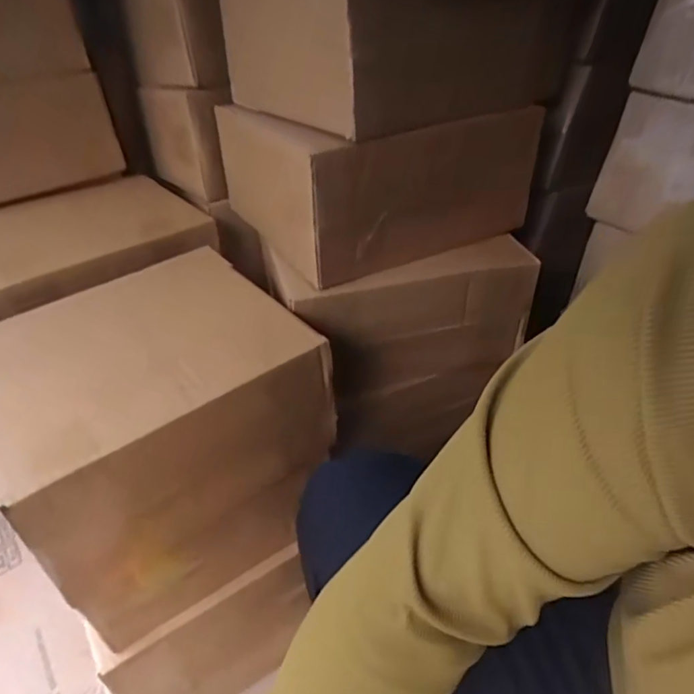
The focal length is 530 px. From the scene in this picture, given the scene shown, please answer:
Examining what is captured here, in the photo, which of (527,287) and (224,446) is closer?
(224,446)

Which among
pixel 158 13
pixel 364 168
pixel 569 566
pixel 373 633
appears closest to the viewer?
pixel 569 566

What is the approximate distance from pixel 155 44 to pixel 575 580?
2.363 ft

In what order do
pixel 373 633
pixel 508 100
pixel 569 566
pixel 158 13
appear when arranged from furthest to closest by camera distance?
pixel 508 100 > pixel 158 13 > pixel 373 633 > pixel 569 566

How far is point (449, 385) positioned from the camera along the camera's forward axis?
63.5cm

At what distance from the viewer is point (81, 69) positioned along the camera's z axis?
0.674 m

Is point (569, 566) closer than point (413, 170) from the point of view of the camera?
Yes

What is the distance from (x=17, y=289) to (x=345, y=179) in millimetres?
348

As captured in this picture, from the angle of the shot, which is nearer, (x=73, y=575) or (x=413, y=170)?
(x=73, y=575)

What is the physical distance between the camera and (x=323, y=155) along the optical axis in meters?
0.434

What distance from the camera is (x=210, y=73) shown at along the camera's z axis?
60.0 cm

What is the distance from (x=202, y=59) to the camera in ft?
1.948

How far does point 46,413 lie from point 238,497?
0.615 feet

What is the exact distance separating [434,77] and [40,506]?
2.042ft

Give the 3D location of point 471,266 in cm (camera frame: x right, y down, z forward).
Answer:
(12.7, -8.3, 54.2)

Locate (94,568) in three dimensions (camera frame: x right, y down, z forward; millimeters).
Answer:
(-194, 170, 404)

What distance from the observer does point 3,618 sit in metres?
0.788

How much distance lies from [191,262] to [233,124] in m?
0.155

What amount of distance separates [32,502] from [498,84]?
712mm

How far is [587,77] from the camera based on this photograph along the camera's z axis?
1.821 ft

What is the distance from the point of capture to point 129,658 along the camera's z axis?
51.3 centimetres

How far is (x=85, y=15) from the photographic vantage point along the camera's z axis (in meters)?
0.769

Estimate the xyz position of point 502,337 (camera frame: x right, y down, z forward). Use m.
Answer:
(0.181, -0.011, 0.617)
